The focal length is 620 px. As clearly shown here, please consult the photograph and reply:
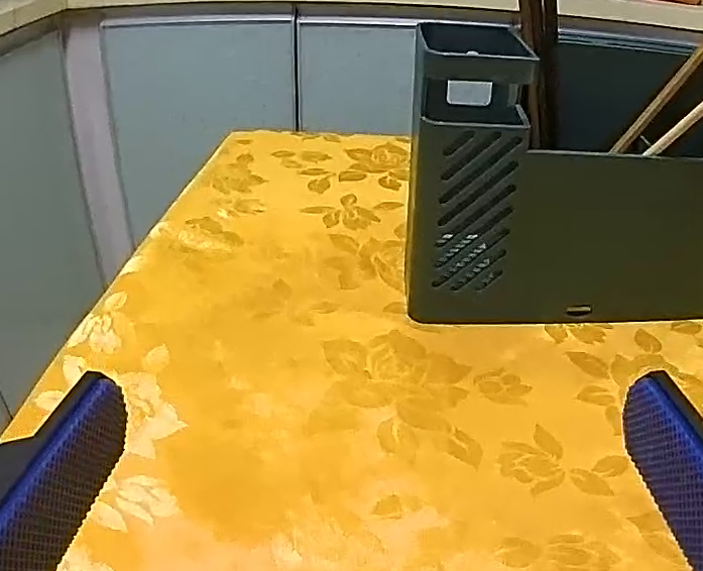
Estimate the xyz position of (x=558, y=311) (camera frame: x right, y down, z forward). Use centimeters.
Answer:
(12.6, 1.8, 36.7)

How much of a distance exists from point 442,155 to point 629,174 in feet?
0.34

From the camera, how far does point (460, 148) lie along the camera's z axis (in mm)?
308

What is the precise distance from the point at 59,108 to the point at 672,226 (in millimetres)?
1059

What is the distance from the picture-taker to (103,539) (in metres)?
0.24

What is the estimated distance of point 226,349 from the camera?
13.89 inches

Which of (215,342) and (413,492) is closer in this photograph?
(413,492)

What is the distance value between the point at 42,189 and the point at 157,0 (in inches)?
15.52

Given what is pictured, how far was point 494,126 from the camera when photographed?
0.985 ft

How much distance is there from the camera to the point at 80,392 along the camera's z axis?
0.10 meters

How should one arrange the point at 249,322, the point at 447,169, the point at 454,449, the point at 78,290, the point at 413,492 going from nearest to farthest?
the point at 413,492
the point at 454,449
the point at 447,169
the point at 249,322
the point at 78,290

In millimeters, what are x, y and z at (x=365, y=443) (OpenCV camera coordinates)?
(7, 77, 297)

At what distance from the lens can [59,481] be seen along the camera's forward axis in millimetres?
88

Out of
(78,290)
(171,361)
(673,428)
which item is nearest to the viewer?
(673,428)

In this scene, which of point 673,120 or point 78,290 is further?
point 78,290

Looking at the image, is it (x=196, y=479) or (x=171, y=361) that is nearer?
(x=196, y=479)

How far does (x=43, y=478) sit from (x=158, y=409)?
0.774 feet

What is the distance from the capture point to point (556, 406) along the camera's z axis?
314 millimetres

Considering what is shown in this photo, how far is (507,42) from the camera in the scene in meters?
0.34

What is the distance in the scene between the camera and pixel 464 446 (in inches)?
11.58

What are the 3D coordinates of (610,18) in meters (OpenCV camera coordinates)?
(0.435, -0.437, 0.908)

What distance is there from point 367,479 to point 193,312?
163 mm

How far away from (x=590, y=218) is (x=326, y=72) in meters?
0.78
